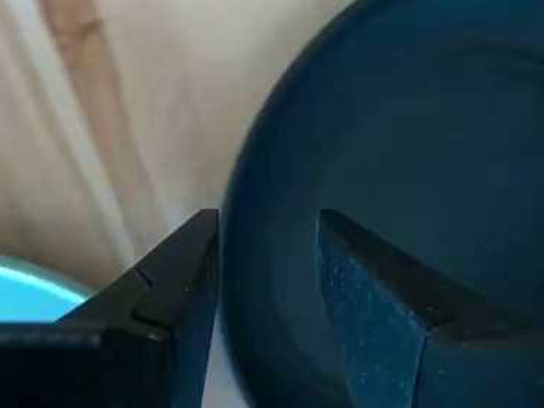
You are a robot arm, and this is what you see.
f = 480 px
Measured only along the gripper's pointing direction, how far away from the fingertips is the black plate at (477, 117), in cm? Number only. 7.0
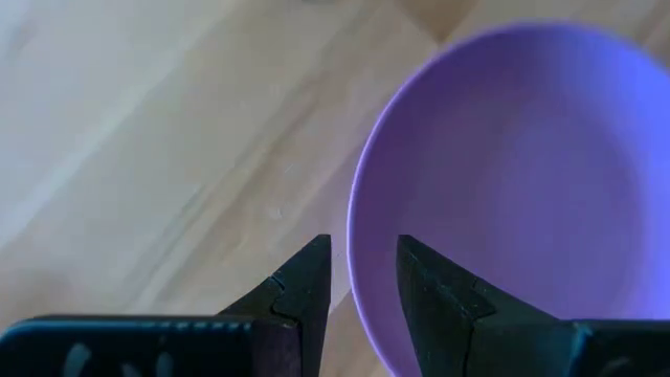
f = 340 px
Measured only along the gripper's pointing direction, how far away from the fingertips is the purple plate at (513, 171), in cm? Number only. 7.6
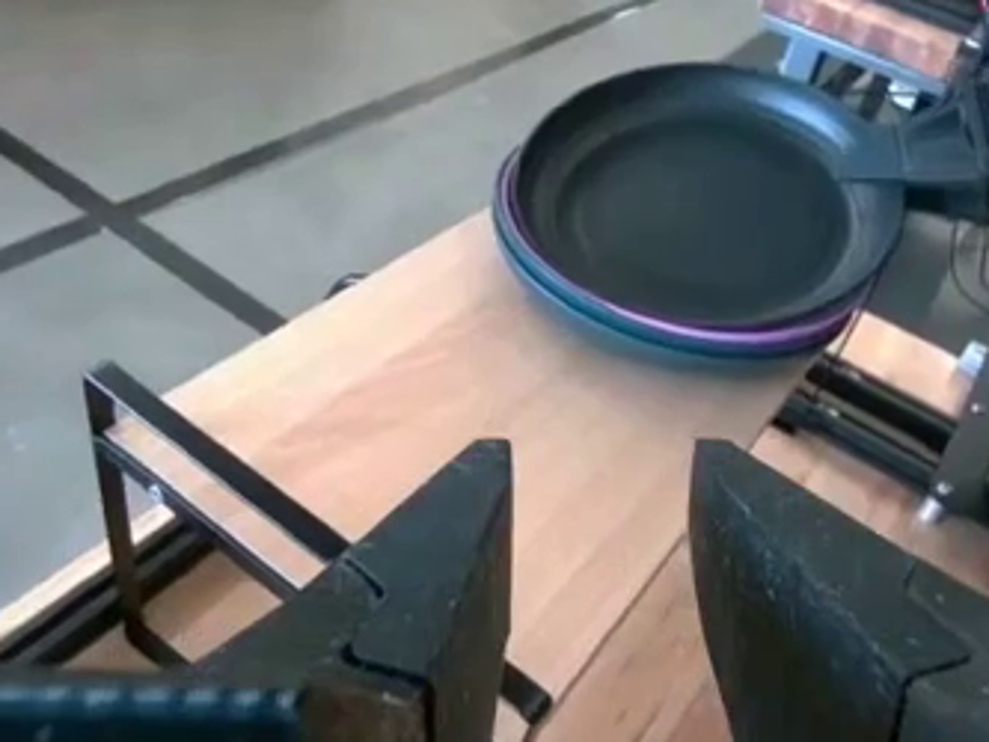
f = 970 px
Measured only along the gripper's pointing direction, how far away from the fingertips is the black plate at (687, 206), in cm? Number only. 42.1
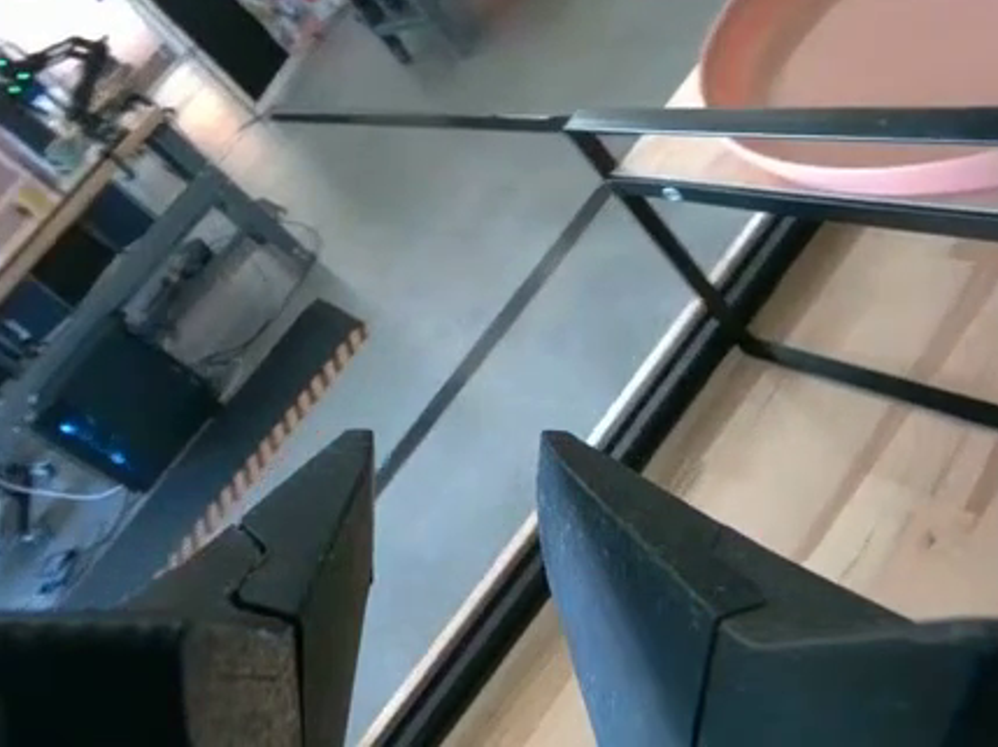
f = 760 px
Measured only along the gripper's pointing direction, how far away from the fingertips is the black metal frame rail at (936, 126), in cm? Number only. 9.8
